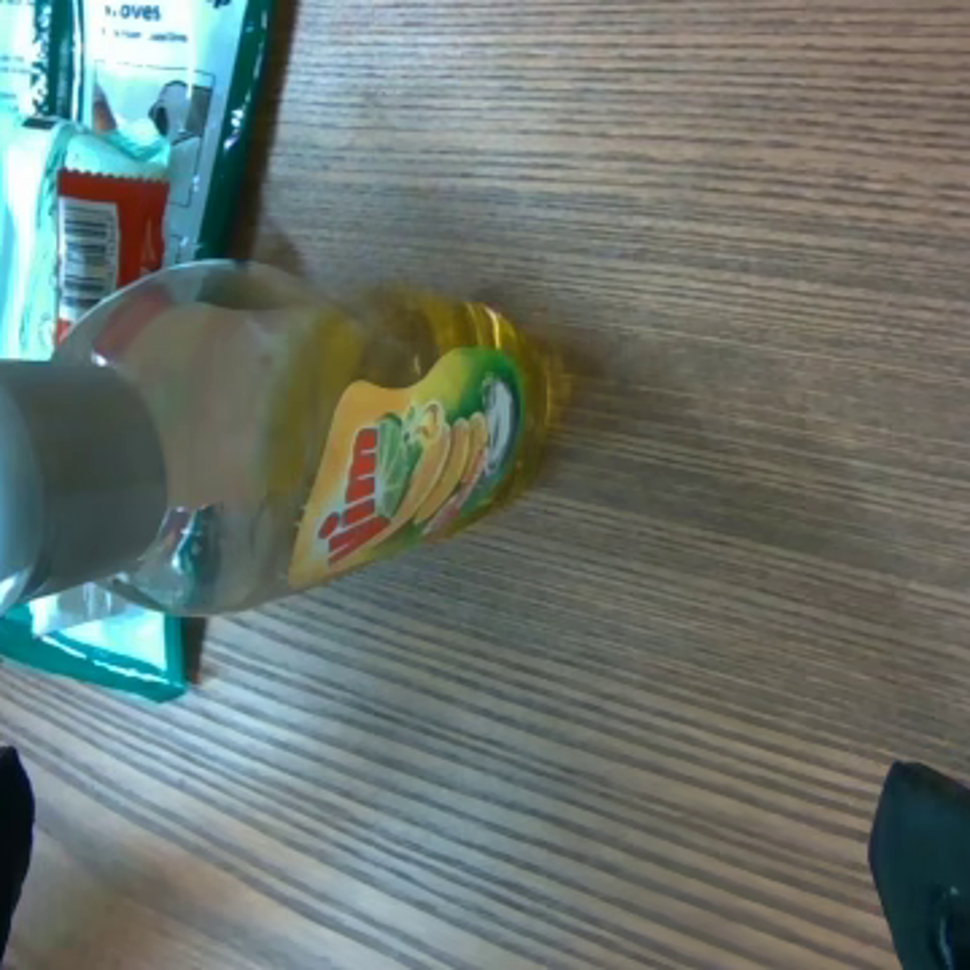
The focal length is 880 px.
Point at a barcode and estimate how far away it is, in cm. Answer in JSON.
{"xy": [87, 216], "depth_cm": 23.2}
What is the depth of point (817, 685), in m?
0.219
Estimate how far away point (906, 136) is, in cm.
19.6
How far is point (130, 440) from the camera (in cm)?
11.2
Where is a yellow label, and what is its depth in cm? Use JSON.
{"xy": [416, 467], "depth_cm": 17.1}
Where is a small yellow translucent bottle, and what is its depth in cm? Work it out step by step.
Pixel: (260, 432)
Edges: (155, 276), (263, 600)
Size in the image = √((263 − 155)² + (600 − 276)²) = 342 px
Physical size ≈ 5.3 cm
Distance from the camera = focal length × physical size / size in the image = 880 × 5.3 / 342 = 13.6 cm
